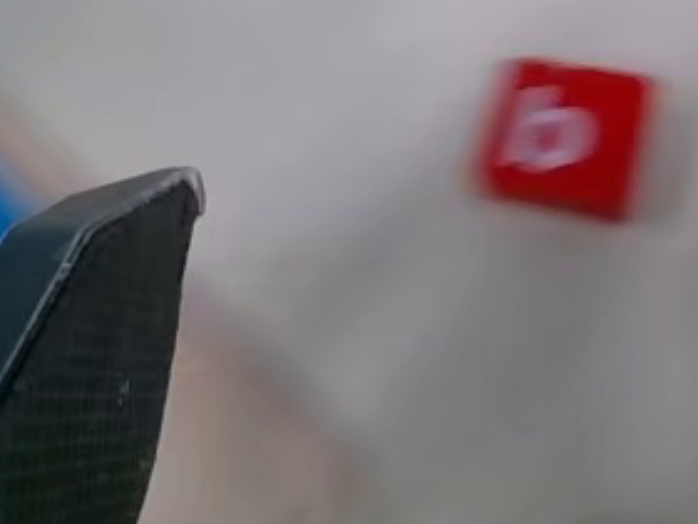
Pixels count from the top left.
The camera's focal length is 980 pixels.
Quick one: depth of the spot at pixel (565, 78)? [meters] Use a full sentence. The range from the camera to the spot at pixel (565, 78) is 0.192 meters.
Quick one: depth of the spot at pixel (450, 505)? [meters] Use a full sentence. The range from the camera to the spot at pixel (450, 505) is 0.158 meters.
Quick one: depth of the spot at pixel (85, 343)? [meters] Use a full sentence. The range from the camera to the spot at pixel (85, 343) is 0.075 meters.
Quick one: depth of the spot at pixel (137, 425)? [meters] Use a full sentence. The range from the camera to the spot at pixel (137, 425) is 0.085 meters.
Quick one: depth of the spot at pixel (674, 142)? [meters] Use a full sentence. The range from the camera to the spot at pixel (674, 142) is 0.185 meters.
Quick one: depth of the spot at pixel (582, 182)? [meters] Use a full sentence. The range from the camera to the spot at pixel (582, 182) is 0.181 meters.
